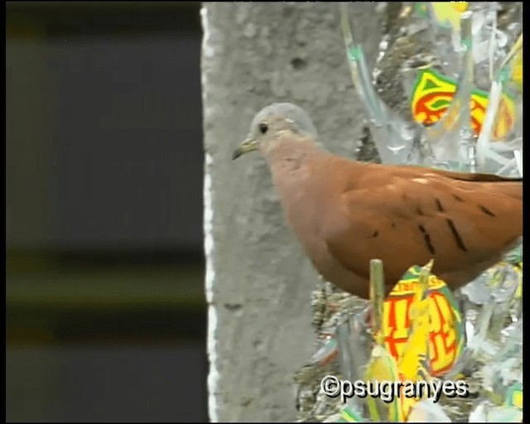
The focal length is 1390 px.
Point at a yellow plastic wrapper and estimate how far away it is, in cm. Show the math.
Location: (437, 321)
Edges: (400, 281), (450, 367)
Apparent size = √((450 − 400)² + (367 − 281)²) = 99 px
True size ≈ 4.3 cm
Depth = focal length × true size / apparent size = 1390 × 4.3 / 99 = 60.4 cm
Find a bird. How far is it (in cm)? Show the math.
Location: (383, 207)
Edges: (232, 157), (513, 247)
Apparent size = √((513 − 232)² + (247 − 157)²) = 295 px
True size ≈ 12.4 cm
Depth = focal length × true size / apparent size = 1390 × 12.4 / 295 = 58.4 cm
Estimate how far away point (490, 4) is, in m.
0.608
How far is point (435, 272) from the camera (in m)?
0.586
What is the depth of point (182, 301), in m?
0.656
